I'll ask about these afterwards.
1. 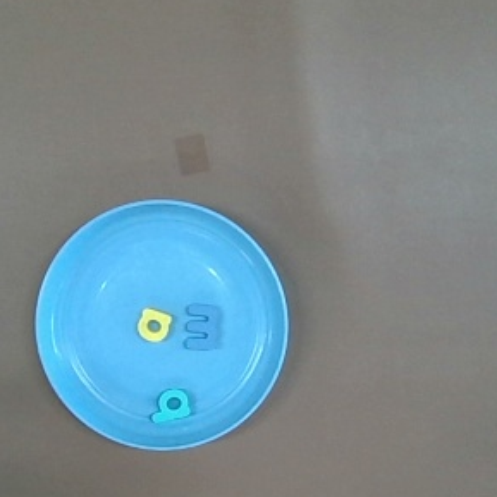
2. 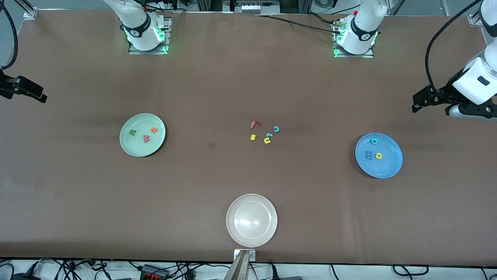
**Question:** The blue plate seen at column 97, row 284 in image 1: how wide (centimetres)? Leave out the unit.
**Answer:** 20.0

